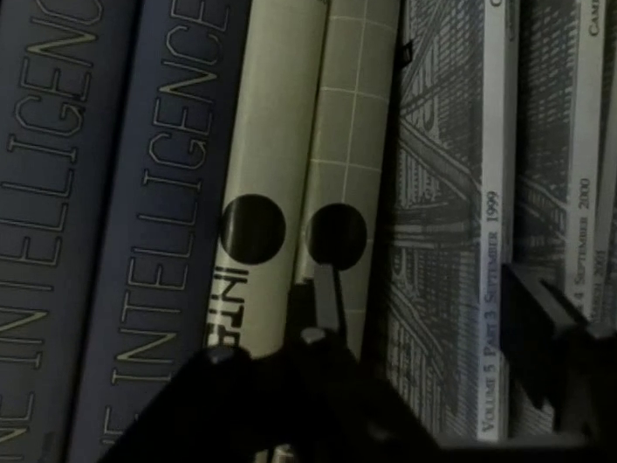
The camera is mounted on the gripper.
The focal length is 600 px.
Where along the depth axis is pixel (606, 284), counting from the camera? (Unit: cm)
I'd estimate 18.5 centimetres.
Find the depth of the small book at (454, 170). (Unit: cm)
18.5 centimetres from the camera.
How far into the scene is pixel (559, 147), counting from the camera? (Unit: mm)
Somewhere near 171 millimetres.
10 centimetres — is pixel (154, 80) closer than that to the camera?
no
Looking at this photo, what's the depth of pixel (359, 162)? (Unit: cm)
Estimated at 21.1 centimetres.
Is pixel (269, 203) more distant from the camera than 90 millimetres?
yes
